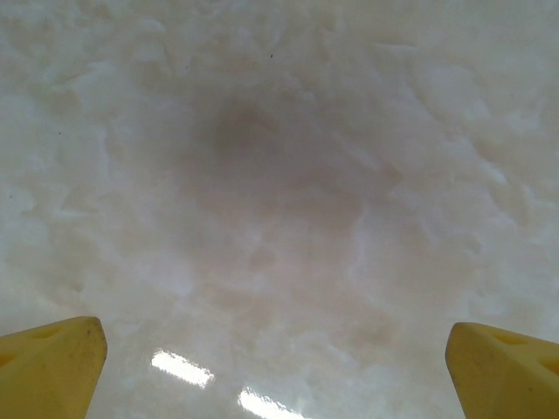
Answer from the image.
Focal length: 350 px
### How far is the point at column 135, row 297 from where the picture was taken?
Approximately 175mm.

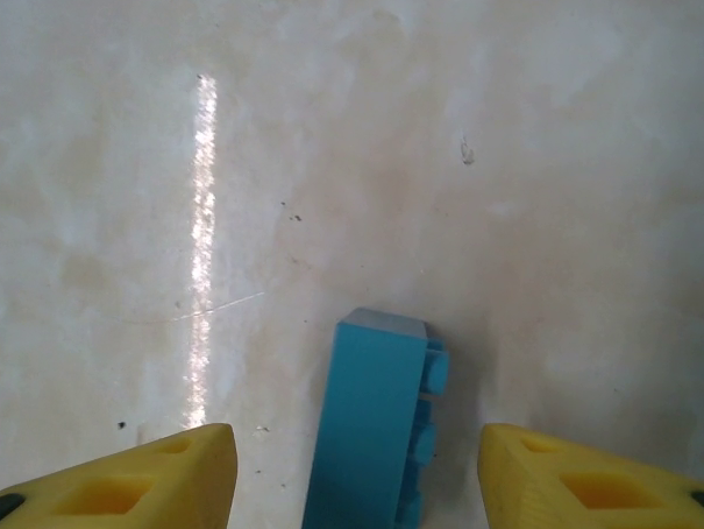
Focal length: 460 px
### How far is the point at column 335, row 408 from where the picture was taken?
Approximately 94mm.

